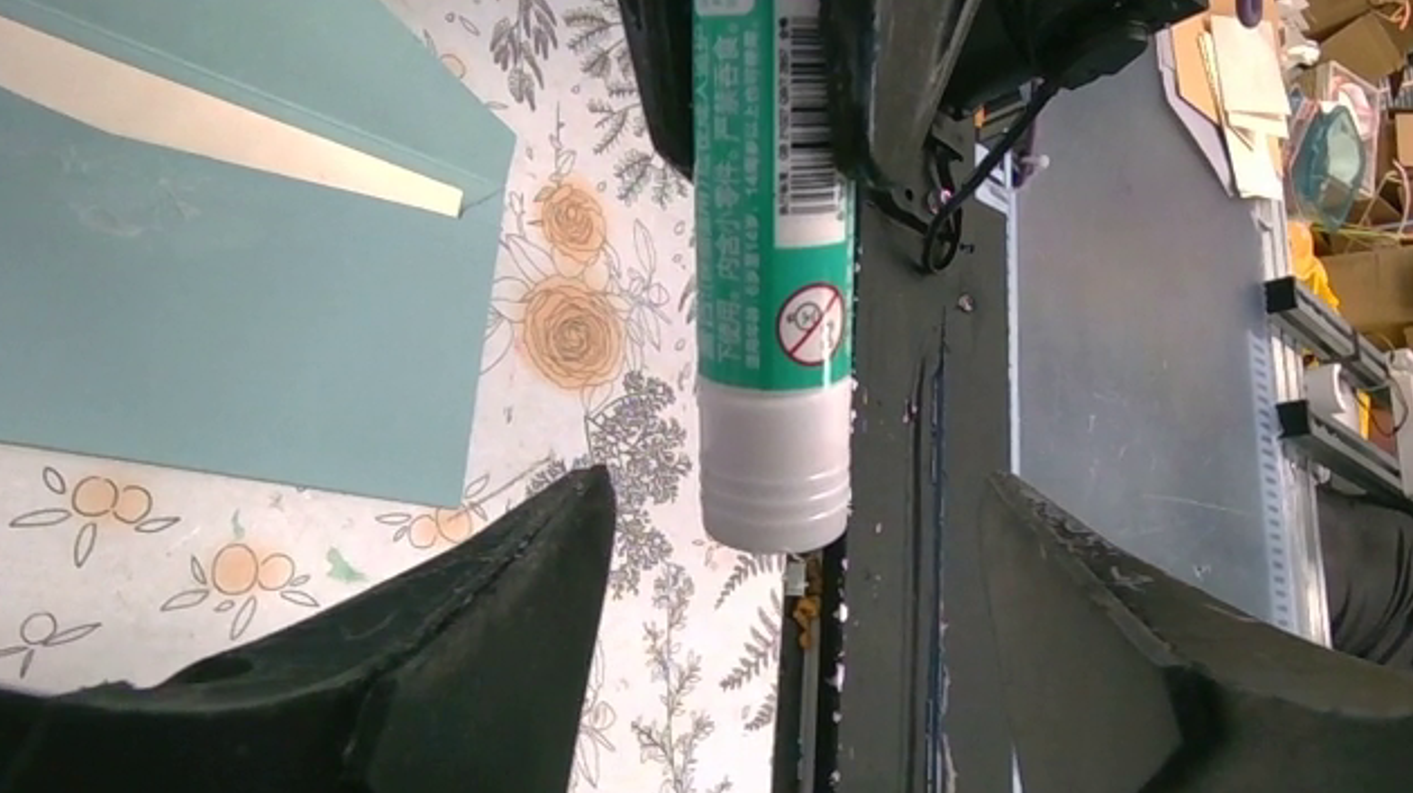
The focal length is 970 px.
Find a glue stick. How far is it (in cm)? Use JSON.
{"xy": [771, 194], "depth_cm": 10.5}
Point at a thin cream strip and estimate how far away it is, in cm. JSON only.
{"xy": [117, 97], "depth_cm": 25.1}
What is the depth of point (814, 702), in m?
0.39
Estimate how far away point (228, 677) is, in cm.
7.0
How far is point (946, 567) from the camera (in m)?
0.45
